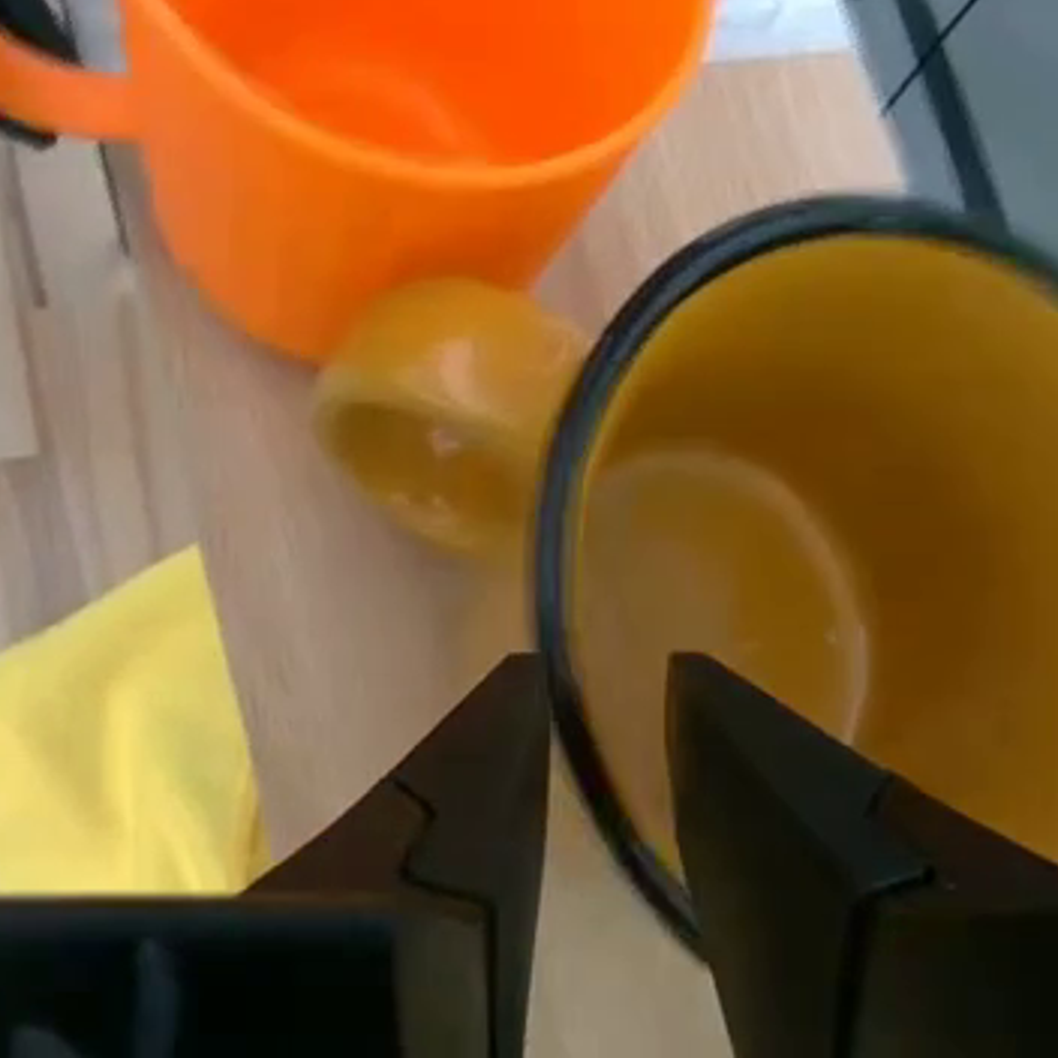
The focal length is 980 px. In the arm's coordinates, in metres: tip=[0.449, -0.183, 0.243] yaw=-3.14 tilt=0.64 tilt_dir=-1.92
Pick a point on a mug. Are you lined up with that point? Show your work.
Mug: at (858, 482)
Going straight down, the gripper lands at: (383, 737)
Offset right in the picture ≈ 0.065 m
Offset up in the picture ≈ 0.042 m
Picture right, in the arm's axes = (cos(yaw), sin(yaw)) = (cos(-3.14), sin(-3.14)) = (-1.000, -0.002)
Picture up, in the arm's axes = (-sin(yaw), cos(yaw)) = (0.002, -1.000)
Move = offset right × picture right + offset up × picture up = 0.065 × (-1.000, -0.002) + 0.042 × (0.002, -1.000) = (-0.065, -0.042) m
Target = tip + move = (0.449, -0.183) + (-0.065, -0.042) = (0.384, -0.225) m
Distance to move = √((-0.065)² + (-0.042)²) = 0.077 m
Lined up (within 0.02 m)? 0.077 ≥ 0.02, so no
